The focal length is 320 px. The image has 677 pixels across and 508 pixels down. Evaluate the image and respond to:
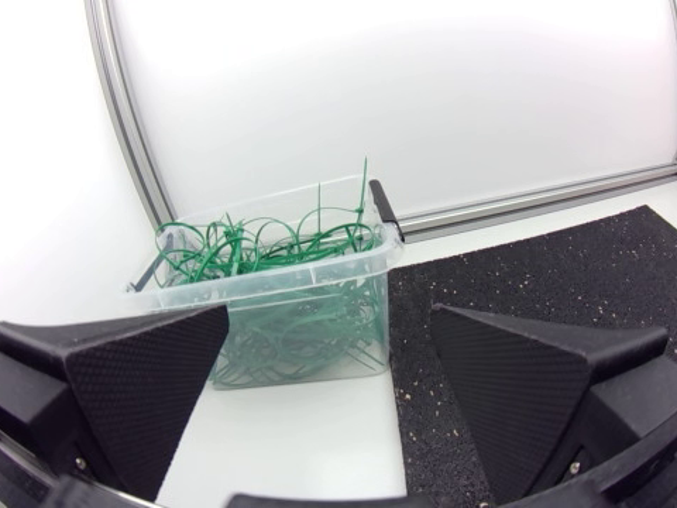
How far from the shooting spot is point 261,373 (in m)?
0.34

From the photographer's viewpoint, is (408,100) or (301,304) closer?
(301,304)

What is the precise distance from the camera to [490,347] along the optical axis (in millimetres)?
80

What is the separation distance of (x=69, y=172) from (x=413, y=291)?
0.53m

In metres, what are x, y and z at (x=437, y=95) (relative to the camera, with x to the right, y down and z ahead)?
(0.169, -0.262, 0.469)

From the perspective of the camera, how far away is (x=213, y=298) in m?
0.25

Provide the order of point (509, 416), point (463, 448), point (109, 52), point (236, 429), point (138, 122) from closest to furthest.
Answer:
1. point (509, 416)
2. point (463, 448)
3. point (236, 429)
4. point (109, 52)
5. point (138, 122)

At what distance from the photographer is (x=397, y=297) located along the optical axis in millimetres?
432

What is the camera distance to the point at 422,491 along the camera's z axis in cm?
20.9

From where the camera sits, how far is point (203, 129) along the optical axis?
19.47 inches

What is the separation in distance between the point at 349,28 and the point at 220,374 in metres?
0.53

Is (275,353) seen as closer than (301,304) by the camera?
No

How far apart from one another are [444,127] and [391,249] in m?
0.37

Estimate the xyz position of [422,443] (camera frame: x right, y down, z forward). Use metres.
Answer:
(0.077, 0.175, 0.249)

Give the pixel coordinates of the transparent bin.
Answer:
(287, 298)

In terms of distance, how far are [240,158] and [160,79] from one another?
0.22 meters

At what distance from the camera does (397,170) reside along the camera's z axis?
21.33 inches

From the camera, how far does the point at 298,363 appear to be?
0.33 m
